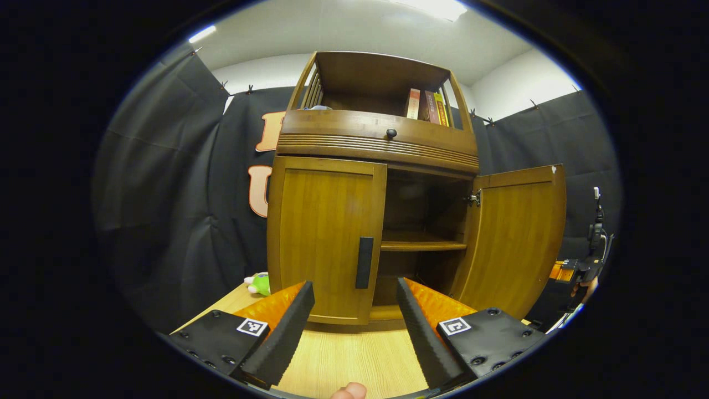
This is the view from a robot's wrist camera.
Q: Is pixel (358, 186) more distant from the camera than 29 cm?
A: Yes.
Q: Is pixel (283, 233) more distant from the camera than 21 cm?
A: Yes.
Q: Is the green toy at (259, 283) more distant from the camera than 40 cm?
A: Yes.
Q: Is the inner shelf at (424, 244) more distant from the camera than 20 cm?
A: Yes.
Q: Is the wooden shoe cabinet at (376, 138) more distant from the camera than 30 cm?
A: Yes.
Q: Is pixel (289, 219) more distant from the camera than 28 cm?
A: Yes.
